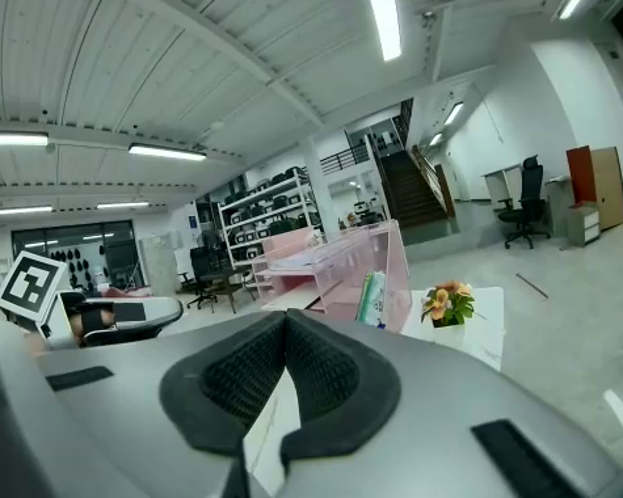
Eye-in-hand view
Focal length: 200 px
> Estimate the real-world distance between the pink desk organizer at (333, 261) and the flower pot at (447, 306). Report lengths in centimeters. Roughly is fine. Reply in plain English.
The distance from the pink desk organizer at (333, 261) to the flower pot at (447, 306) is 27 cm.
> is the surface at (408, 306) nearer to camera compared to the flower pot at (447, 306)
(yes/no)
no
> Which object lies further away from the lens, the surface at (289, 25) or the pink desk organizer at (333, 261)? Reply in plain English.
In this photo, of the surface at (289, 25) and the pink desk organizer at (333, 261), the more distant one is the surface at (289, 25).
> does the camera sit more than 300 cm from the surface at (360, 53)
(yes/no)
no
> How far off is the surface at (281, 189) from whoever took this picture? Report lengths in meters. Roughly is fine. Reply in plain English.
In this image, the depth of the surface at (281, 189) is roughly 3.40 m.
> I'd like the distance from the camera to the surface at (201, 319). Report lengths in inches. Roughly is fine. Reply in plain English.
The surface at (201, 319) lies at roughly 118 in from the camera.
